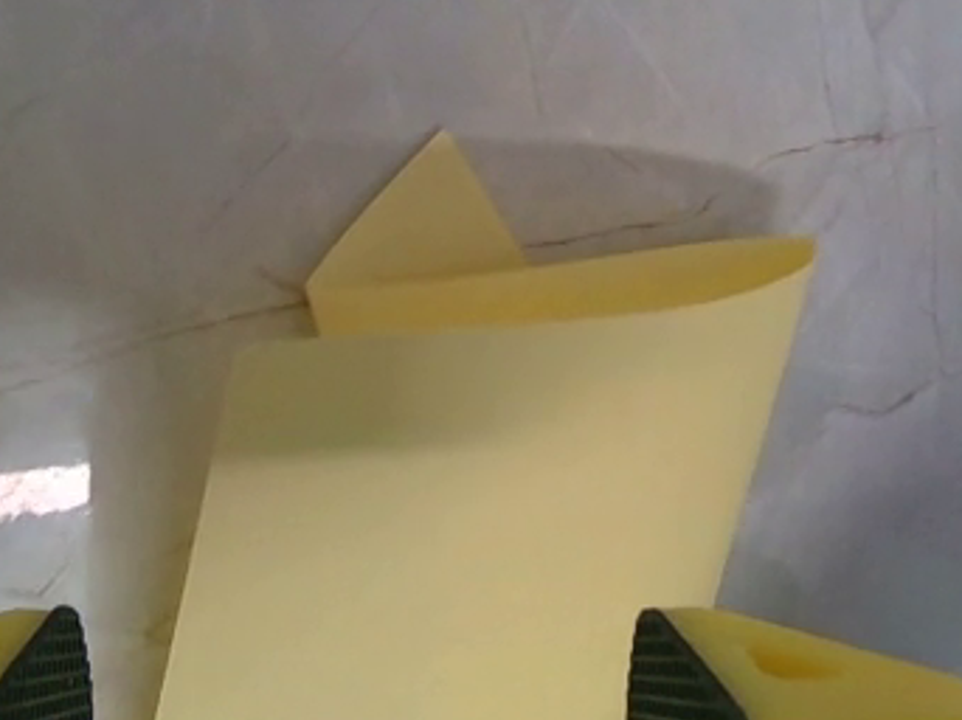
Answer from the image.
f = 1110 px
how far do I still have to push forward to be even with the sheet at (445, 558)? 0.038 m
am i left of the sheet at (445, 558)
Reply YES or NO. YES
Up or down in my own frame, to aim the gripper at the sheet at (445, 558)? down
